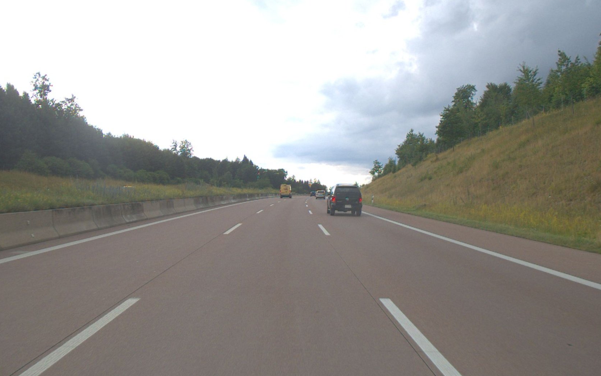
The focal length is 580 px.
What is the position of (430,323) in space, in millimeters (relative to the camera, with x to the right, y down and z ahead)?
(1484, 1477, 6706)

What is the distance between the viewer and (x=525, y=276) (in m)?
10.6

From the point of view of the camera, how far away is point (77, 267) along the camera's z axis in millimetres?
11009

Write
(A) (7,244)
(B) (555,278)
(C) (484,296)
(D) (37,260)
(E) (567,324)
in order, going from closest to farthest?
(E) (567,324), (C) (484,296), (B) (555,278), (D) (37,260), (A) (7,244)

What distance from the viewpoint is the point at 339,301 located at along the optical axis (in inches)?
313

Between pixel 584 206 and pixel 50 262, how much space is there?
23.7 metres

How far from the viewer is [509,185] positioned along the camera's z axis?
134 feet

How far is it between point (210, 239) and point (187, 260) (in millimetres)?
5270

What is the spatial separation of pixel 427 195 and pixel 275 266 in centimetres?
4718

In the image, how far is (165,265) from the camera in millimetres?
11418

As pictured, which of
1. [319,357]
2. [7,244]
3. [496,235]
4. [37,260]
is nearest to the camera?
[319,357]

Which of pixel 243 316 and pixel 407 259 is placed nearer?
pixel 243 316

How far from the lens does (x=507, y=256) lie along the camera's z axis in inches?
544

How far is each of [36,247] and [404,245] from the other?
959cm

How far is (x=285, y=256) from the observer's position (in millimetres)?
13106

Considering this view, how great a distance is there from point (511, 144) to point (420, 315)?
56034mm

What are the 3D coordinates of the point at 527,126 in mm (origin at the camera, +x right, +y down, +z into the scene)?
(24025, -6244, 62001)

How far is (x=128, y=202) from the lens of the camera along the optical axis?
25.4 metres

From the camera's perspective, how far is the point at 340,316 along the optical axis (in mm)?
7127

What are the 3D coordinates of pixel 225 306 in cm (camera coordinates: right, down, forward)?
(-99, 147, 760)

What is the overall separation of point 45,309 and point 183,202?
30606 millimetres

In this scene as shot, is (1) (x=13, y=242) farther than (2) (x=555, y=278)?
Yes

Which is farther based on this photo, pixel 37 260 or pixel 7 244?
pixel 7 244
